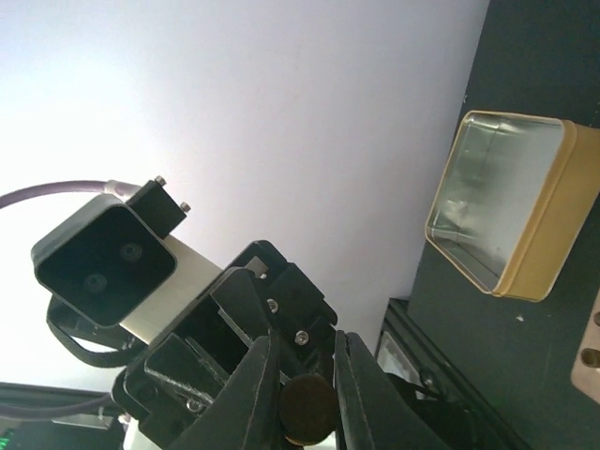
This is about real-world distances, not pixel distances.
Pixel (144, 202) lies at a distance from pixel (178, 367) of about 6.9 centimeters.
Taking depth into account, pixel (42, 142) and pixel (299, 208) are 45.1 centimeters apart.
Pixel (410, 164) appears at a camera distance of 68.1 centimeters.
